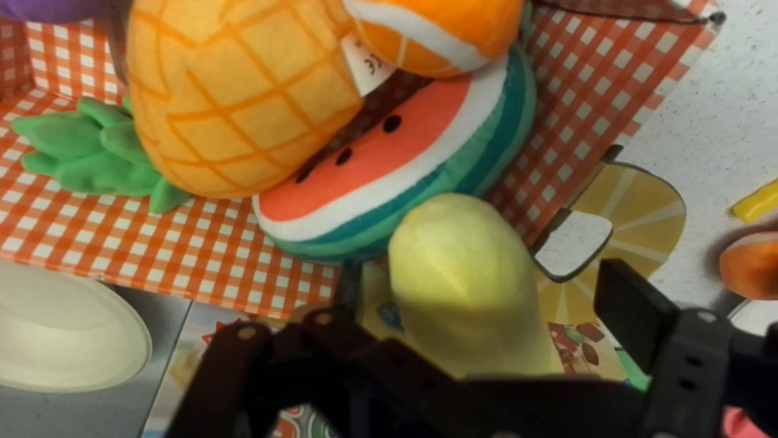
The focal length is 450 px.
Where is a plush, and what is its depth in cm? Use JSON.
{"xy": [244, 93], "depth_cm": 13.4}
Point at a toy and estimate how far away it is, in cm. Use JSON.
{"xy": [441, 148], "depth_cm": 15.0}
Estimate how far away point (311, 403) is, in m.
0.12
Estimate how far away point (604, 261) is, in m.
0.15
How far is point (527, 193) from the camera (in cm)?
18.7
